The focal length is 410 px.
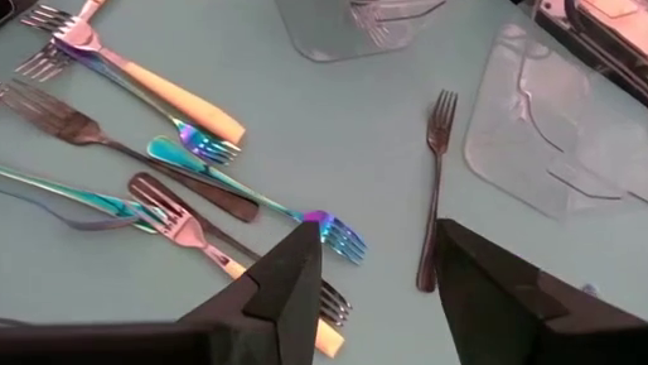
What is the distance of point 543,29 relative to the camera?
53.2 centimetres

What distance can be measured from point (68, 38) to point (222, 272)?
0.225 metres

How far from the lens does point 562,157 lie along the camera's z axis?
478mm

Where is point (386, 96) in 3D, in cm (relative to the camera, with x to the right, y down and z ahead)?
(6.5, -8.9, 42.6)

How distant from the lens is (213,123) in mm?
347

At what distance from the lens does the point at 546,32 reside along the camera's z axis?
0.533 metres

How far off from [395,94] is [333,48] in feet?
0.262

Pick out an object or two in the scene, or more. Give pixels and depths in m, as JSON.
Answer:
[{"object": "dark fork", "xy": [435, 190], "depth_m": 0.408}]

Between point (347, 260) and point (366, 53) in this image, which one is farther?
point (366, 53)

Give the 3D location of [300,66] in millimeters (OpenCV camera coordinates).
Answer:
(-23, -115, 405)

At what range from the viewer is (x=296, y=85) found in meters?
0.398

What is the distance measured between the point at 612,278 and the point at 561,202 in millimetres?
99

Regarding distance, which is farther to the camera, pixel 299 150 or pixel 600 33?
pixel 600 33

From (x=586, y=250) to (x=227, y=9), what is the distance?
46.0cm

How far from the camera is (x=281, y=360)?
7.1cm

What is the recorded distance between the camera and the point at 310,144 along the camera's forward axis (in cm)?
38.3

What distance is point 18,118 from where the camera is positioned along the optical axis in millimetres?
314

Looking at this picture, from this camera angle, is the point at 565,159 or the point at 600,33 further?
the point at 600,33
